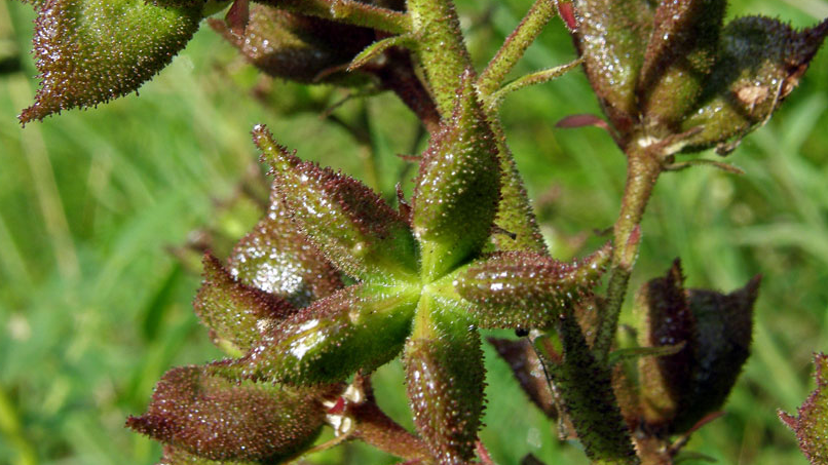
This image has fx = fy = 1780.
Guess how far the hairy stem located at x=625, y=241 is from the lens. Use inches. Approximately 4.8 inches.
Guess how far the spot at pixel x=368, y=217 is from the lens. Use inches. Approximately 4.2 inches.
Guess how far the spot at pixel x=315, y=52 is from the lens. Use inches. Approximately 5.1 inches.
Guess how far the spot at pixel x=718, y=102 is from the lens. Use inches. Approximately 4.9 inches.
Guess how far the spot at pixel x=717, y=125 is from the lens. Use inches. Approximately 4.9 inches.
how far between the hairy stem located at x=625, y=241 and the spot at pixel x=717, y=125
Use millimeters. Approximately 11 millimeters.
